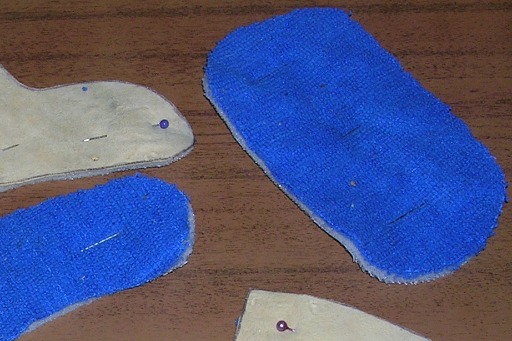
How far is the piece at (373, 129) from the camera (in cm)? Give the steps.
Endpoints: (239, 27), (469, 259)
Physical size ~ 12.7 cm
Size in the image = sqrt((469 - 239)**2 + (259 - 27)**2) = 327 px
Focal length ~ 1250 px
Depth = focal length * physical size / size in the image = 1250 * 12.7 / 327 = 48.5 cm
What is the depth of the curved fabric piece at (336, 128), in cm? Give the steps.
Endpoints: (241, 27), (471, 258)
Physical size ~ 12.7 cm
Size in the image = sqrt((471 - 241)**2 + (258 - 27)**2) = 326 px
Depth = focal length * physical size / size in the image = 1250 * 12.7 / 326 = 48.7 cm
